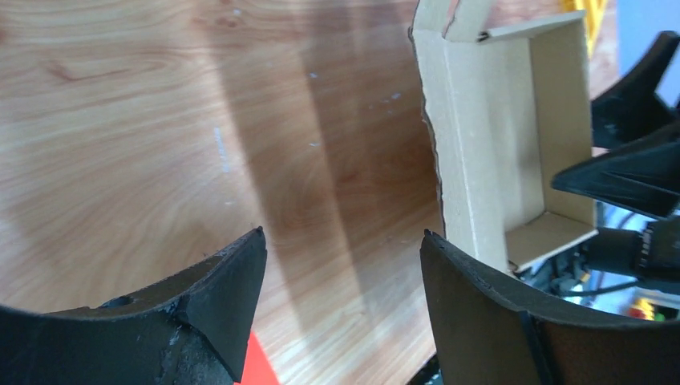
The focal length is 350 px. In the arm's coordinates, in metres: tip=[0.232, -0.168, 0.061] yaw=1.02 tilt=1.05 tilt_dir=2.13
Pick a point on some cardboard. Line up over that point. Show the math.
Cardboard: at (503, 75)
Where the gripper would land: (281, 226)
Offset right in the image ~ 0.165 m
Offset up in the image ~ 0.110 m
Image right, in the arm's axes = (cos(yaw), sin(yaw)) = (cos(1.02), sin(1.02)) = (0.523, 0.852)
Image up, in the arm's axes = (-sin(yaw), cos(yaw)) = (-0.852, 0.523)
Move = offset right * image right + offset up * image up = 0.165 * (0.523, 0.852) + 0.110 * (-0.852, 0.523) = (-0.007, 0.198) m
Goal = tip + move = (0.232, -0.168) + (-0.007, 0.198) = (0.225, 0.030) m
Length of the move = sqrt((-0.007)**2 + 0.198**2) = 0.198 m
Lined up already (within 0.02 m)? 0.198 >= 0.02, so no
